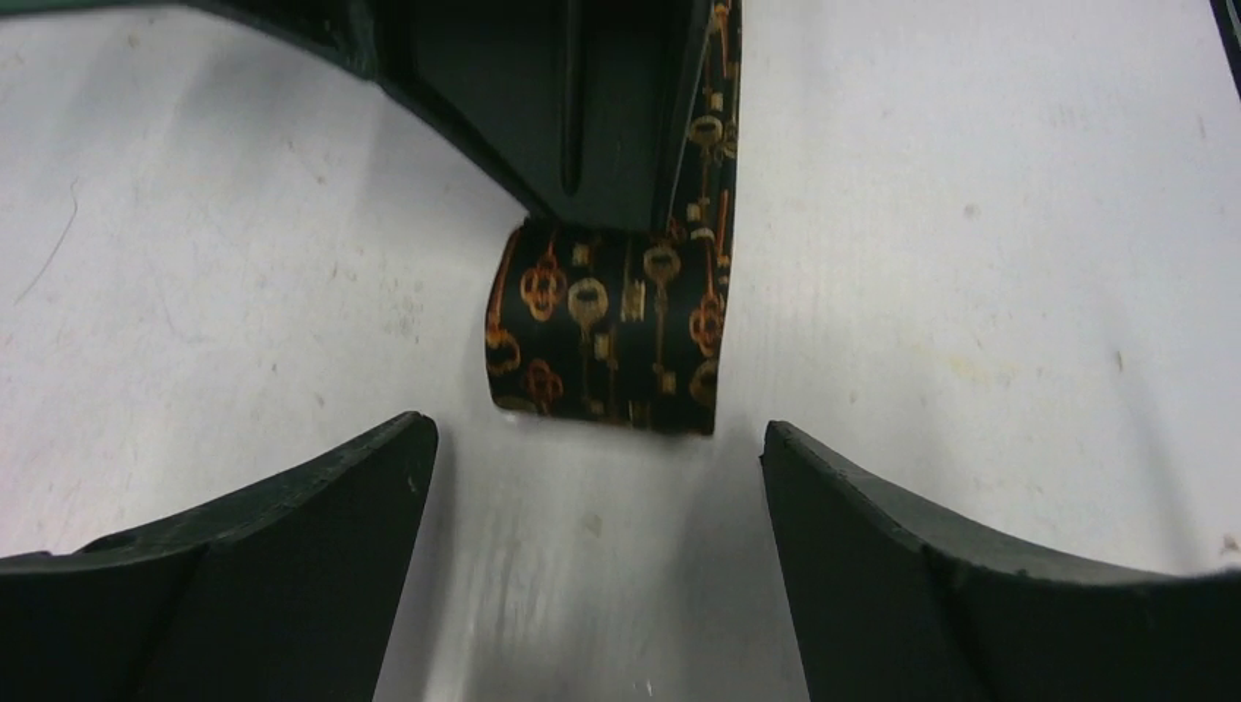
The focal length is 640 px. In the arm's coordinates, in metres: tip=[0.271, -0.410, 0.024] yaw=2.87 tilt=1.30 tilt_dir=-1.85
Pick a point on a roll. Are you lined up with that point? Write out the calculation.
Roll: pixel (609, 337)
Where the gripper would land if it went straight down: (596, 443)
Offset right in the picture ~ 0.004 m
Offset up in the picture ~ 0.017 m
Picture right, in the arm's axes = (cos(yaw), sin(yaw)) = (cos(2.87), sin(2.87)) = (-0.963, 0.268)
Picture up, in the arm's axes = (-sin(yaw), cos(yaw)) = (-0.268, -0.963)
Move = offset right * picture right + offset up * picture up = 0.004 * (-0.963, 0.268) + 0.017 * (-0.268, -0.963) = (-0.008, -0.015) m
Target = tip + move = (0.271, -0.410) + (-0.008, -0.015) = (0.263, -0.425) m
Distance to move = sqrt((-0.008)**2 + (-0.015)**2) = 0.017 m
Lined up (within 0.02 m)? 0.017 < 0.02, so yes
